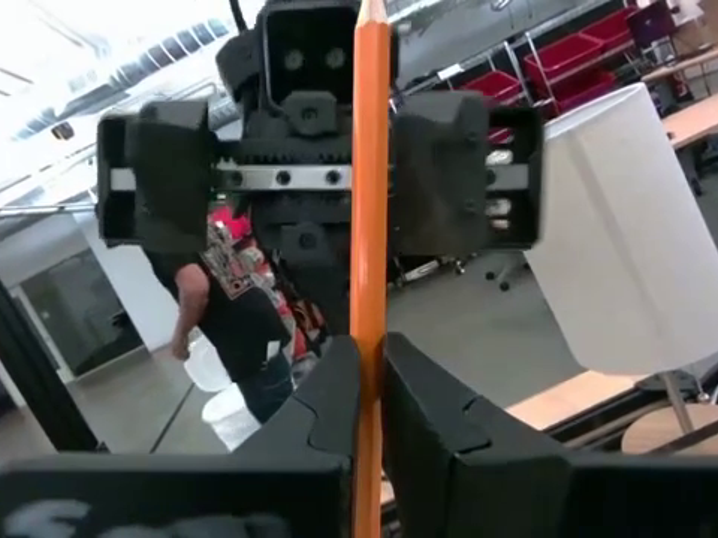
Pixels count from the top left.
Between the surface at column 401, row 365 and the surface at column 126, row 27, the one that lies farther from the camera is the surface at column 126, row 27.
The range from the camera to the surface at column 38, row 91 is 3.54 m.
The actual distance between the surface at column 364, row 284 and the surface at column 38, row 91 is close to 4.47 m.
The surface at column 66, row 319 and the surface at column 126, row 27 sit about 2.82 m from each other.
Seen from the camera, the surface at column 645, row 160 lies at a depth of 0.43 m.
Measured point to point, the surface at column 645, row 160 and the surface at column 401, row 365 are 0.42 m apart.
